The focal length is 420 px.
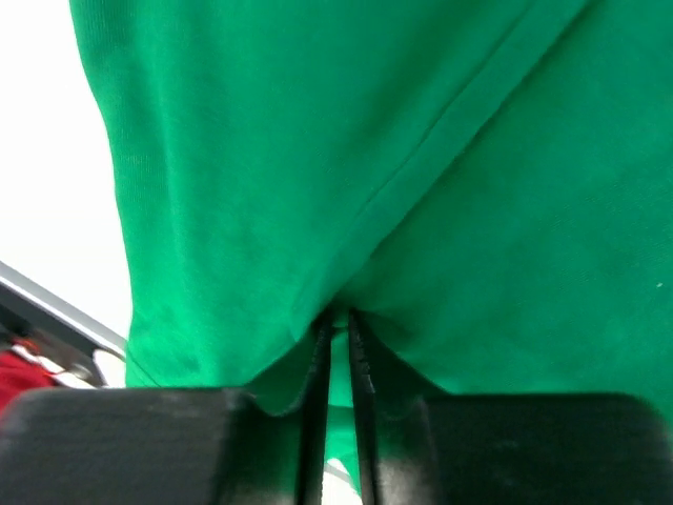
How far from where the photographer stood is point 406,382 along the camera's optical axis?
0.09 meters

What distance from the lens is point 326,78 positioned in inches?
3.58

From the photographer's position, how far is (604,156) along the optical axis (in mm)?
87

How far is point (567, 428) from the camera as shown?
0.105 ft

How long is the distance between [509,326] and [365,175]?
0.06 m

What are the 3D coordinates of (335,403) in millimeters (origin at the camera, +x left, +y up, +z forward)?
(3, -52, 150)

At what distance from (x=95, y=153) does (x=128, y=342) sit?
0.09 metres

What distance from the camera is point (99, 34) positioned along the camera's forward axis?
103mm

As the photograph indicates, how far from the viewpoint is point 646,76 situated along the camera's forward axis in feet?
0.25

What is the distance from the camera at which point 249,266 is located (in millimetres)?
132

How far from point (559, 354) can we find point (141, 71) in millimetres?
142

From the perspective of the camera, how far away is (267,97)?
98 mm

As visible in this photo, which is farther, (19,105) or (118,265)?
(118,265)

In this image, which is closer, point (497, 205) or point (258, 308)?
point (497, 205)

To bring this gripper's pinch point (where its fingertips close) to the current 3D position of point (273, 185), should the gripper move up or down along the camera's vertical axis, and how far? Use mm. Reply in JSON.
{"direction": "up", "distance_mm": 38}

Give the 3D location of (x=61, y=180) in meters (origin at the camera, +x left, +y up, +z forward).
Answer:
(0.115, 0.032, 0.167)

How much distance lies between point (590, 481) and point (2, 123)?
206 millimetres

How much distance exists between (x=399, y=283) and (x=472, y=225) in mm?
27

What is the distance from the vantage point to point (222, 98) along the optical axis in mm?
103

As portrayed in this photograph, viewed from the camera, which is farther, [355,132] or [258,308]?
[258,308]

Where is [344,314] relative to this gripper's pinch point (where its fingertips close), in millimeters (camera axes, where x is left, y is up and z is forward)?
(-1, 1, -19)

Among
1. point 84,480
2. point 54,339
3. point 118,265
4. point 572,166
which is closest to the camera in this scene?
point 84,480

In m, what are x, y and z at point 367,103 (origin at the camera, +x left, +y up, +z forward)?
(-0.005, 0.035, 0.092)

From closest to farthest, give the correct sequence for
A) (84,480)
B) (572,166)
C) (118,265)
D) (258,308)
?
(84,480), (572,166), (258,308), (118,265)

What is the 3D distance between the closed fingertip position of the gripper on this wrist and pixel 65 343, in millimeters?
242

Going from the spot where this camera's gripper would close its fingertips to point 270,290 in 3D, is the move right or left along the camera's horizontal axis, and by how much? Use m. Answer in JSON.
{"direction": "left", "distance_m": 0.023}

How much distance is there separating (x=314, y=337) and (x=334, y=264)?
0.97 inches
